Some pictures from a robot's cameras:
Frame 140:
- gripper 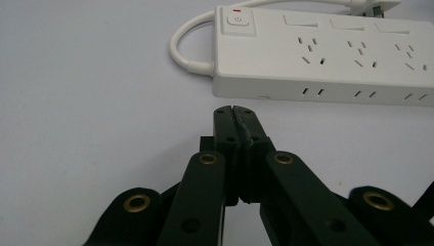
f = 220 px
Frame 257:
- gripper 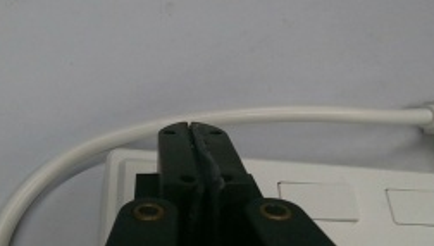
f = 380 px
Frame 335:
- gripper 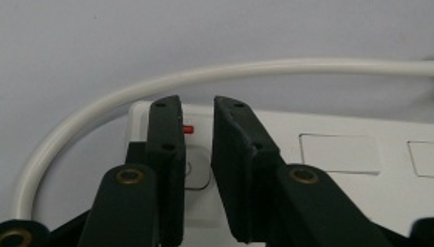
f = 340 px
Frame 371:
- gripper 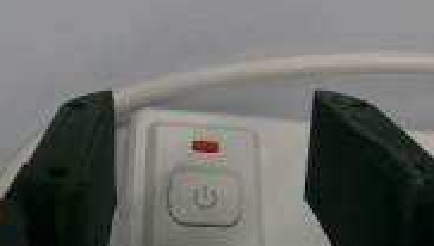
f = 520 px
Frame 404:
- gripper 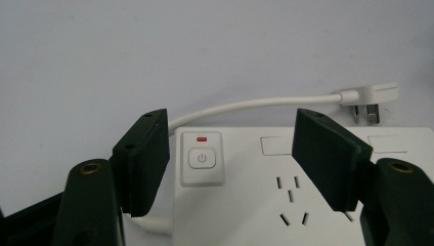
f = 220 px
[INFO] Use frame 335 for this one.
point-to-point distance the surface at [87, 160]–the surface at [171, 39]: 69 millimeters
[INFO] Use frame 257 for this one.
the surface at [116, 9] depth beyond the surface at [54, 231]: 62 millimeters
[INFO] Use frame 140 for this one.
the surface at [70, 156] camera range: 143 millimeters
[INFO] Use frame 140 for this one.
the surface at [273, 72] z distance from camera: 163 millimeters
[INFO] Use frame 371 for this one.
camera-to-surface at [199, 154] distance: 131 millimeters
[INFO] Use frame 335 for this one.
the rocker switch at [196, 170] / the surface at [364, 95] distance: 111 millimeters
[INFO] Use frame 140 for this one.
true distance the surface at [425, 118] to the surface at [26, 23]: 360 millimeters
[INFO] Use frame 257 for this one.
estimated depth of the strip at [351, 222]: 140 millimeters
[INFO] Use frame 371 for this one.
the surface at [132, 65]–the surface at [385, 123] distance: 97 millimeters
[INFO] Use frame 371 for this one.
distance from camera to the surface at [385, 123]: 92 millimeters
